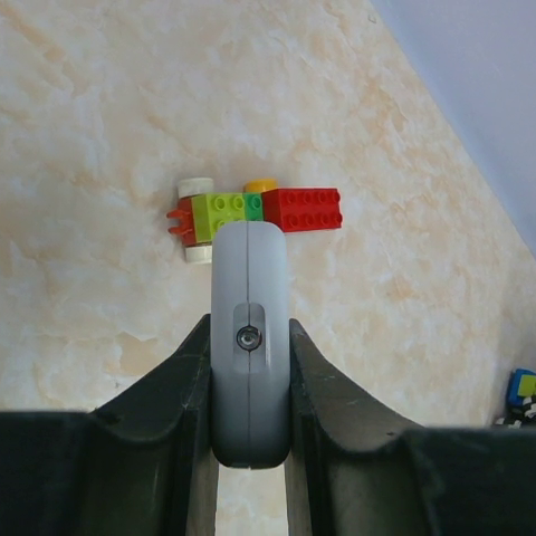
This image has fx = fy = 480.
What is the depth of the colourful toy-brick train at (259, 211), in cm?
36.8
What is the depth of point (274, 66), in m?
0.435
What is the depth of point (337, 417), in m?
0.077
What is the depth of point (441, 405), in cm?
57.6
